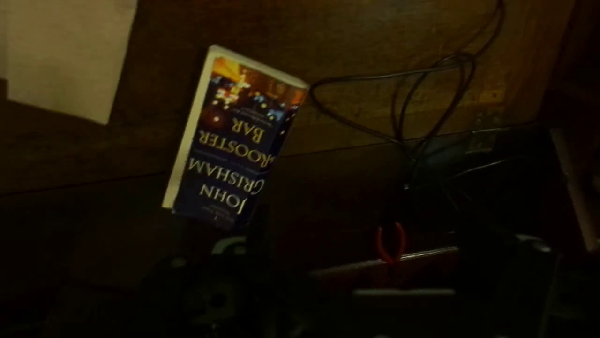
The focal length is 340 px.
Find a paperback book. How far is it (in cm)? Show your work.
Location: (229, 141)
Edge pixels: (186, 125), (274, 160)
Size in pixels = √((274 - 186)² + (160 - 125)²) = 95 px
True size ≈ 9.9 cm
Distance = focal length × true size / size in pixels = 340 × 9.9 / 95 = 35.4 cm
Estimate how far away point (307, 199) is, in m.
0.467
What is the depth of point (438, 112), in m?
0.434
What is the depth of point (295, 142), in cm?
41.6
